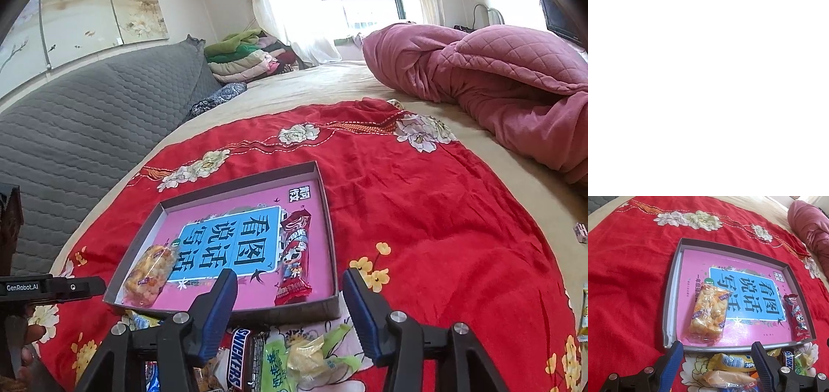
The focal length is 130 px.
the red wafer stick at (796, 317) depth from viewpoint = 23.2 cm
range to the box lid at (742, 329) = 21.0 cm
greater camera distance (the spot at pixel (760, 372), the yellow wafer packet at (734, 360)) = the yellow wafer packet at (734, 360)
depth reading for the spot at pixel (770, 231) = 46.4 cm
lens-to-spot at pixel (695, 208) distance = 40.5 cm
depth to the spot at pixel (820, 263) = 55.9 cm
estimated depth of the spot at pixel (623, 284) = 20.1 cm
